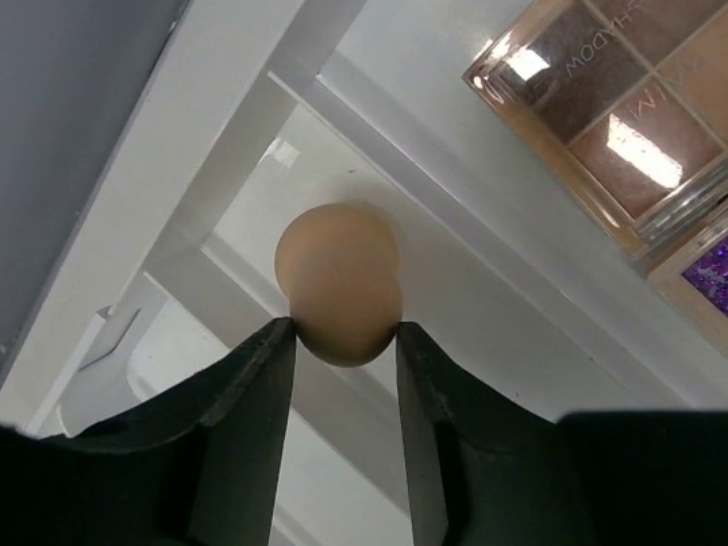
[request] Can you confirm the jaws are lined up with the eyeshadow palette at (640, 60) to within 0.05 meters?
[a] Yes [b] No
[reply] b
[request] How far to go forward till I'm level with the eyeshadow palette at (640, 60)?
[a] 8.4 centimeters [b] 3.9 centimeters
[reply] b
